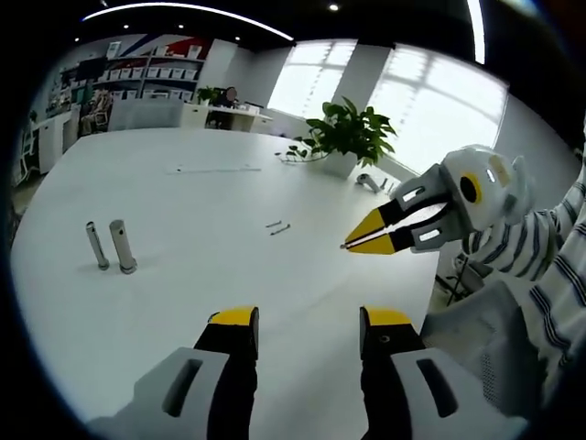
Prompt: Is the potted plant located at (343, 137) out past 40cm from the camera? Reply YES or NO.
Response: YES.

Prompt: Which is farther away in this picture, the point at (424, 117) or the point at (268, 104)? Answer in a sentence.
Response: That would be the point at (268, 104).

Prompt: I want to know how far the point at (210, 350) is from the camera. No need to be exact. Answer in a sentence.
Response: I'd say 6cm.

